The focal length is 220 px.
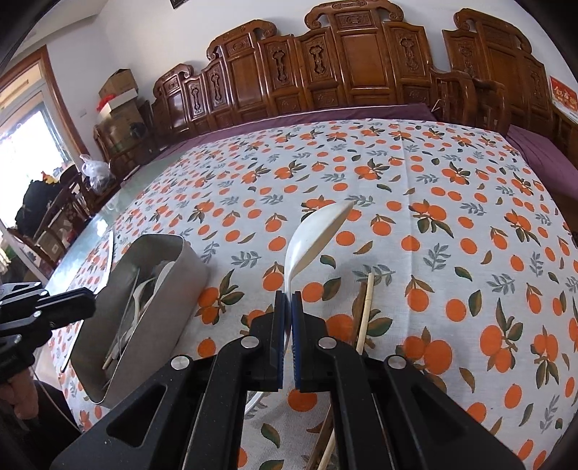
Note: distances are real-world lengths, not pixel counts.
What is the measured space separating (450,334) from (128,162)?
211.6 cm

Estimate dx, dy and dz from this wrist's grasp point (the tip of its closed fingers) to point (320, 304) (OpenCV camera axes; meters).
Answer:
(0.027, 0.016, 0.059)

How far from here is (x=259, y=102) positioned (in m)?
1.14

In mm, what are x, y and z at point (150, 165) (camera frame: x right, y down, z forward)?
(-627, -357, 830)

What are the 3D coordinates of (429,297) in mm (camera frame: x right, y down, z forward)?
(122, 45, 160)

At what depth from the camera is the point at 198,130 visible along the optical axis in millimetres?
1436

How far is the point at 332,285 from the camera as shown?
19.7 centimetres

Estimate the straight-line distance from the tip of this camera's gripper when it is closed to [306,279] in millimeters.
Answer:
83

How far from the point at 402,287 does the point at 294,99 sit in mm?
1225

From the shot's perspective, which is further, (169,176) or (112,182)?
(112,182)

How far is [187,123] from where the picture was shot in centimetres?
144.3

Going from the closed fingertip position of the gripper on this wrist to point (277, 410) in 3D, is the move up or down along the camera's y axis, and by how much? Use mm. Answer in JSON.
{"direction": "down", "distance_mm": 88}

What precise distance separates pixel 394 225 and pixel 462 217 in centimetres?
9.1

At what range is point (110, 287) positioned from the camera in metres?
0.22

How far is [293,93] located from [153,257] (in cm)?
116.9

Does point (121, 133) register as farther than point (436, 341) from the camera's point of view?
Yes

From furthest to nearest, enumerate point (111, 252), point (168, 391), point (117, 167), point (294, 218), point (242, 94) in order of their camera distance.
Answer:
point (117, 167)
point (242, 94)
point (111, 252)
point (294, 218)
point (168, 391)

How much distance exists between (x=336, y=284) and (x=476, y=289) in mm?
137

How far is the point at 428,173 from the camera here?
268 mm

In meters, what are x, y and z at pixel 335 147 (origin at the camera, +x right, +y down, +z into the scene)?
(0.090, -0.184, 0.390)

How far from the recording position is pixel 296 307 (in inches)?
4.10

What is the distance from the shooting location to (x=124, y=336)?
20.9 cm

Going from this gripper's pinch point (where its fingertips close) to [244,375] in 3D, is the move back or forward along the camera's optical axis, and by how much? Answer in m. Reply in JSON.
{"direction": "back", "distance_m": 0.065}

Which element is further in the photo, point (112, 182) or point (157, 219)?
point (112, 182)

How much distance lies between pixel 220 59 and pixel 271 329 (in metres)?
1.62

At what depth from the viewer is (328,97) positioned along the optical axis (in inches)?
38.53

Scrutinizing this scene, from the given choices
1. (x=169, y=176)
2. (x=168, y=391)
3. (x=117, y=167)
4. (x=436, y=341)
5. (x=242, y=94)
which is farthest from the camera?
(x=117, y=167)
